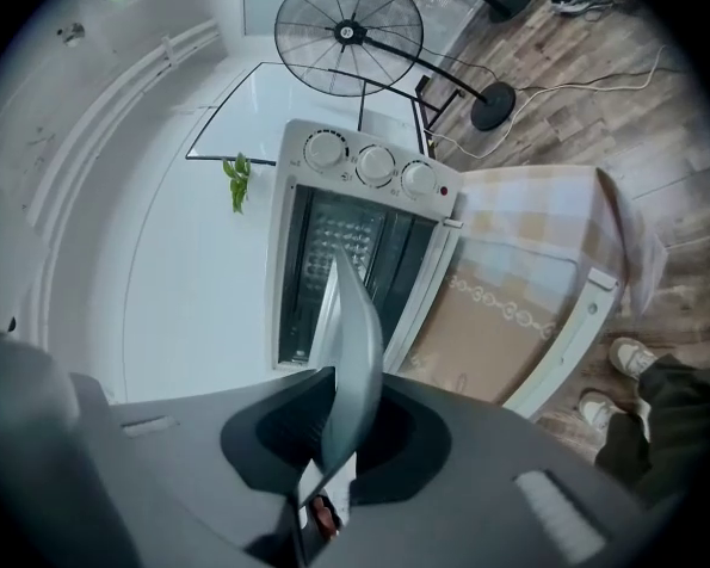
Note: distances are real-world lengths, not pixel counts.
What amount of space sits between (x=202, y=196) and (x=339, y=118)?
0.967m

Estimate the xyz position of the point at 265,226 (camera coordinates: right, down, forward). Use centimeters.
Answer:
(-51.3, -33.5, 94.0)

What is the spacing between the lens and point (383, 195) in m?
0.218

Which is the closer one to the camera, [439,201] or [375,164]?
[375,164]

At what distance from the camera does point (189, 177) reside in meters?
0.818

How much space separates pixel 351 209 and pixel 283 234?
277 mm

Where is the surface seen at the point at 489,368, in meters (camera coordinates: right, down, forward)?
(0.157, 0.097, 0.172)

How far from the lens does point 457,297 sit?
24.3 cm

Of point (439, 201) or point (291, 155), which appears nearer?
point (291, 155)

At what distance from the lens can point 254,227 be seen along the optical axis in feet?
3.029

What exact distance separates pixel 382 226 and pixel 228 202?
1.002 meters

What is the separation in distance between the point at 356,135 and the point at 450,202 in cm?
16.0

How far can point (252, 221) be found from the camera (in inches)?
36.28

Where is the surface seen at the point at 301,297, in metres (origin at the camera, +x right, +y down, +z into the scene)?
(-0.151, 0.039, 0.494)

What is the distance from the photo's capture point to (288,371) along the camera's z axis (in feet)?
1.029

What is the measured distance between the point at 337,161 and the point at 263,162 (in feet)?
2.549

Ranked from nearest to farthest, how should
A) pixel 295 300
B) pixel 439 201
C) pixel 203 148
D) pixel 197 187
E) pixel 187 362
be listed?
pixel 439 201, pixel 295 300, pixel 203 148, pixel 187 362, pixel 197 187

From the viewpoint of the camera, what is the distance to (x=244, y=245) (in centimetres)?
89.8

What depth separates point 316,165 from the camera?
7.34 inches

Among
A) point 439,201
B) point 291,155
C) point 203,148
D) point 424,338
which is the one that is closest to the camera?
point 291,155

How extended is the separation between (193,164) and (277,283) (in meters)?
1.421

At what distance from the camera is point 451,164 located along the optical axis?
1183 mm

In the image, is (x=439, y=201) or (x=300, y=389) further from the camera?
(x=439, y=201)
